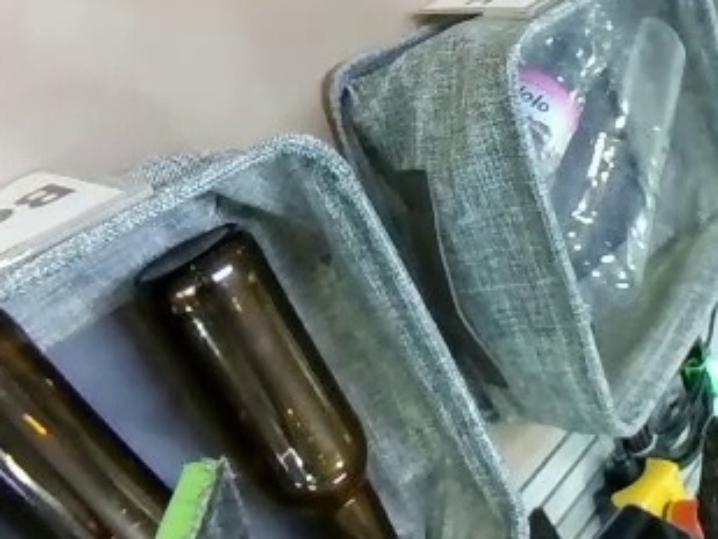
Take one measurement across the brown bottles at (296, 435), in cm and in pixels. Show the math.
True size ≈ 4.7 cm
Endpoints: (254, 460), (348, 406)
Size in the image = √((348 − 254)² + (460 − 406)²) = 108 px
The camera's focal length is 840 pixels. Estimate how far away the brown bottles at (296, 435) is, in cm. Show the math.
Depth = focal length × true size / size in the image = 840 × 4.7 / 108 = 36.6 cm
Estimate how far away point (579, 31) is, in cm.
57.8
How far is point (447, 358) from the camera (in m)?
0.355
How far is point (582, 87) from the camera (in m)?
0.577
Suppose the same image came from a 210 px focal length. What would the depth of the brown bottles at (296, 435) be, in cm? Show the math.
Depth = focal length × true size / size in the image = 210 × 4.7 / 108 = 9.1 cm
